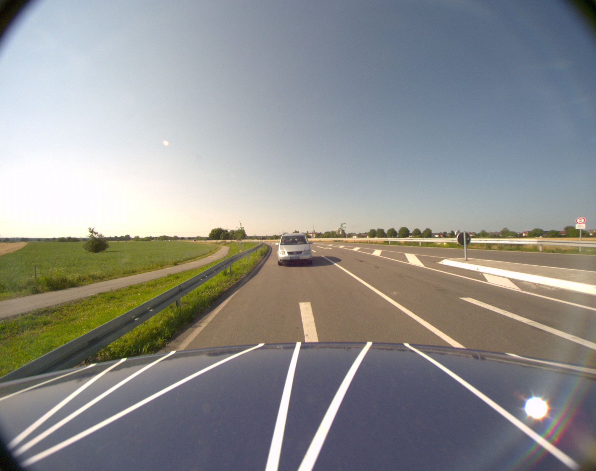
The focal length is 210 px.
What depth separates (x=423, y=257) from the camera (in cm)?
1273

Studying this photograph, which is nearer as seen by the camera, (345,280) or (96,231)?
(345,280)

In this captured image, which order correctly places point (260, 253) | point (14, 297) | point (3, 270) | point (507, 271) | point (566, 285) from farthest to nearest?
point (3, 270) > point (260, 253) > point (14, 297) > point (507, 271) > point (566, 285)

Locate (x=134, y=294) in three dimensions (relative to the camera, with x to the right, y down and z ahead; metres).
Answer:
(-7.49, 2.57, 9.50)

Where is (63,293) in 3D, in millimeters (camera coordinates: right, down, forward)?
(-11233, 2655, 9983)

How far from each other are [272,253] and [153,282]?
884cm

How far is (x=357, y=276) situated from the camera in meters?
7.99

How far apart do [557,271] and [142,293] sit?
16.9 meters

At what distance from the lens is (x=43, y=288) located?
10.2m

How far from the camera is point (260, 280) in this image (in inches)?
310

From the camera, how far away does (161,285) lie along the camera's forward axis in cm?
1186

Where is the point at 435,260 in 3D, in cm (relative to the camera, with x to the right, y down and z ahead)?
(734, 122, 1124)

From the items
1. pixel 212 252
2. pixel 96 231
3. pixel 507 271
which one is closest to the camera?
pixel 507 271

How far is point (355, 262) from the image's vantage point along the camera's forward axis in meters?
11.5

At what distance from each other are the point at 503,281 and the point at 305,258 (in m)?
7.22

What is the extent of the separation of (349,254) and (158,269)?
17.2 metres

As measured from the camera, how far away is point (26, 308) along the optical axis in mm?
7391

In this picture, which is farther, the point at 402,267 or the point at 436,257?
the point at 436,257

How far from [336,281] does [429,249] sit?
1398 cm

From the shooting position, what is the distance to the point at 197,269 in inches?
730

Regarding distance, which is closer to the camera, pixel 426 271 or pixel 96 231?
pixel 426 271

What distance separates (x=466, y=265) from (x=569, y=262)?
510 cm

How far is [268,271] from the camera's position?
31.7ft
